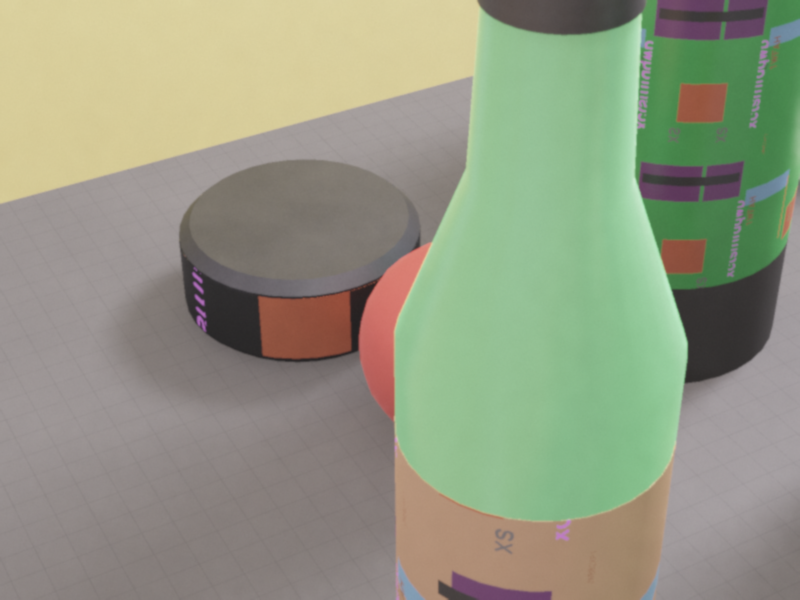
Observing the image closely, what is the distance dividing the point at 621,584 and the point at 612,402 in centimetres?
5.2

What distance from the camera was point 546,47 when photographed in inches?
10.34

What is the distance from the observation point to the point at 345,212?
544mm

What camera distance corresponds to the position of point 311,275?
1.683 ft

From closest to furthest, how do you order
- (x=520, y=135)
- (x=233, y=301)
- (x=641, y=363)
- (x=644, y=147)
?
(x=520, y=135) → (x=641, y=363) → (x=644, y=147) → (x=233, y=301)

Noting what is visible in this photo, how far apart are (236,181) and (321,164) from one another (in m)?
0.033

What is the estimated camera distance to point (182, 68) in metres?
0.897

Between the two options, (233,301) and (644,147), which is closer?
(644,147)

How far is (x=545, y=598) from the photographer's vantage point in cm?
32.0

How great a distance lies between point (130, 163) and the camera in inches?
35.97

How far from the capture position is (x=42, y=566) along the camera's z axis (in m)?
0.455

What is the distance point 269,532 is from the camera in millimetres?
466

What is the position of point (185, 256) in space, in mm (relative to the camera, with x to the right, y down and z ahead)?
(-74, -15, 531)

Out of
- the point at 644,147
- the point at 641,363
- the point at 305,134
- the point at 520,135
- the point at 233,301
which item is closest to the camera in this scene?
the point at 520,135

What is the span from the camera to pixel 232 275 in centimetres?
51.6

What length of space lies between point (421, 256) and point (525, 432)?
18.8cm

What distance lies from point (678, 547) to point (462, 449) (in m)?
0.179

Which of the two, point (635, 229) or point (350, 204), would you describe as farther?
point (350, 204)

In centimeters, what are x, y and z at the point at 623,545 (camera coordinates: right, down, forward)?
(4.6, 5.1, 31.8)

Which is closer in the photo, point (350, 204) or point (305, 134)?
point (350, 204)

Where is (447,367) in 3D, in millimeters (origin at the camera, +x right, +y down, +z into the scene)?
(9, 13, 298)

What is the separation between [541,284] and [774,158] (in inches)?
8.59

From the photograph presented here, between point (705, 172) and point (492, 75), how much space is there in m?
0.214
